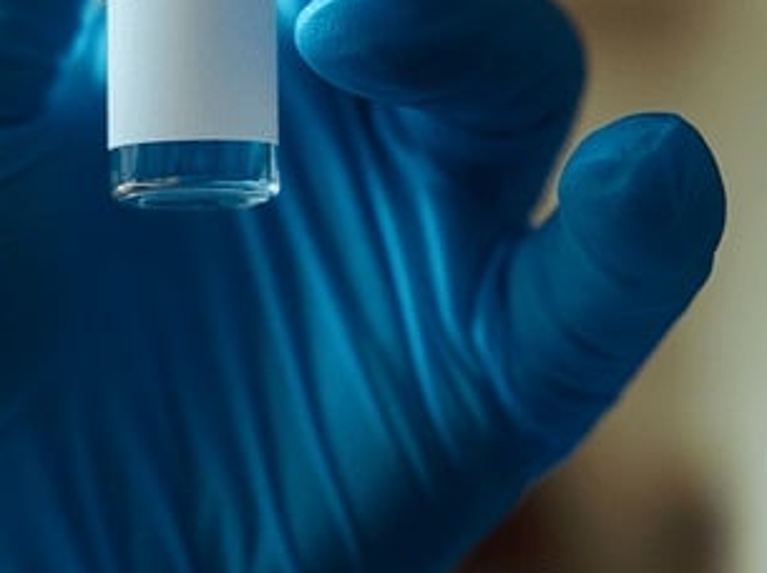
1. Can you tell how far the point at 353,169 is from the camera? Tell me briefly.
Approximately 368 mm.
2. What depth would a depth sensor at the camera report for the point at 458,436? Tell me briefly.
Somewhere near 355 mm.
3. Estimate depth: the vaccine vial near 187,3. Tell me briefly.
304 mm or so.
4. Please estimate how far the vaccine vial near 187,3 lies from the white label on vial near 192,64. Tell me briefly.
roughly 6 mm
5. Which is farther away in this picture, the white label on vial near 192,64 or the point at 121,393? Tell me briefly.
That would be the point at 121,393.
